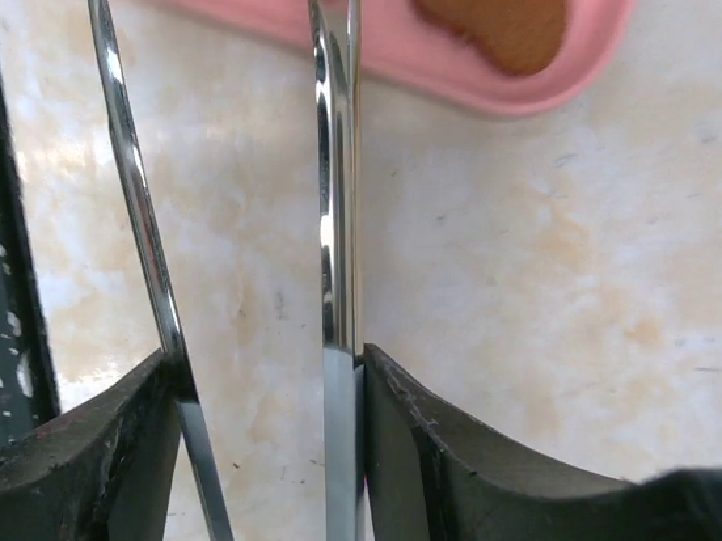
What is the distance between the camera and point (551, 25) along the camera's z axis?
0.592ft

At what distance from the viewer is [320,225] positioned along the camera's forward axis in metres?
0.187

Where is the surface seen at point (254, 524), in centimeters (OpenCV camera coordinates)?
(-3.8, 9.2, 19.9)

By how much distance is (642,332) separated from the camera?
0.220m

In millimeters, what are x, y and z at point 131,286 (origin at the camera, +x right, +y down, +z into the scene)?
(-75, 5, 176)

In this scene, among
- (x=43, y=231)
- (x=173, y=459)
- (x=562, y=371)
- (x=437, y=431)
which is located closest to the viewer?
(x=437, y=431)

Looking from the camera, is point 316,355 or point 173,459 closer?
point 173,459

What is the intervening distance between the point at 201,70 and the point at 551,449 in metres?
0.182

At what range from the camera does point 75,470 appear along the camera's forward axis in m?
0.067

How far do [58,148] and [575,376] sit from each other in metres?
0.194

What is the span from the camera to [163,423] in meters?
0.111

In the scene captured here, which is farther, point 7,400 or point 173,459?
point 7,400

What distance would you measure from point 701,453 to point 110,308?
8.95 inches

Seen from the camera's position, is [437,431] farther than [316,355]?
No

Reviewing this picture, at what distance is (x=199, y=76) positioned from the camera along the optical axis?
0.561ft

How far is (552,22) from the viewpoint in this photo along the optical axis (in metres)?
0.180

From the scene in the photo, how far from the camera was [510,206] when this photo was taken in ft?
0.657

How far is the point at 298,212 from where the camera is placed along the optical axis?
0.605 feet

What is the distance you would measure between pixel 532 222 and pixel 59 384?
0.169m

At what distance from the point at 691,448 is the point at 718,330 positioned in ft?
0.154

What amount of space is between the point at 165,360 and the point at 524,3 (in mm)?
147

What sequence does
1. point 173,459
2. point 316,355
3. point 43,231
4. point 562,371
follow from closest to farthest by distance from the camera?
point 173,459, point 43,231, point 316,355, point 562,371

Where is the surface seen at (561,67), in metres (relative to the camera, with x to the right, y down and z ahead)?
(0.063, -0.064, 0.189)
